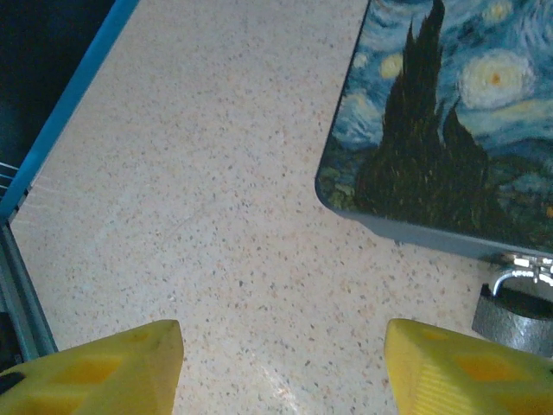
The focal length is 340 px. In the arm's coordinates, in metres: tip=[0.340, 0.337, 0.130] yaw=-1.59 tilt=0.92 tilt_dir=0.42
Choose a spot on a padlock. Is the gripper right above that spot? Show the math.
Padlock: pixel (517, 316)
Where the gripper would land: (385, 334)
Offset right in the image ~ 0.062 m
Offset up in the image ~ 0.007 m
Image right, in the arm's axes = (cos(yaw), sin(yaw)) = (cos(-1.59), sin(-1.59)) = (-0.019, -1.000)
Image up, in the arm's axes = (-sin(yaw), cos(yaw)) = (1.000, -0.019)
Move = offset right * image right + offset up * image up = 0.062 * (-0.019, -1.000) + 0.007 * (1.000, -0.019) = (0.006, -0.062) m
Goal = tip + move = (0.340, 0.337) + (0.006, -0.062) = (0.346, 0.275) m
Length of the move = sqrt(0.006**2 + (-0.062)**2) = 0.062 m
Lined up (within 0.02 m)? 0.062 >= 0.02, so no
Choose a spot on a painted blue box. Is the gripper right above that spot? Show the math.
Painted blue box: pixel (449, 130)
Where the gripper would land: (385, 334)
Offset right in the image ~ 0.051 m
Offset up in the image ~ 0.072 m
Image right, in the arm's axes = (cos(yaw), sin(yaw)) = (cos(-1.59), sin(-1.59)) = (-0.019, -1.000)
Image up, in the arm's axes = (-sin(yaw), cos(yaw)) = (1.000, -0.019)
Move = offset right * image right + offset up * image up = 0.051 * (-0.019, -1.000) + 0.072 * (1.000, -0.019) = (0.071, -0.052) m
Goal = tip + move = (0.340, 0.337) + (0.071, -0.052) = (0.411, 0.285) m
Length of the move = sqrt(0.071**2 + (-0.052)**2) = 0.088 m
Lined up (within 0.02 m)? 0.088 >= 0.02, so no
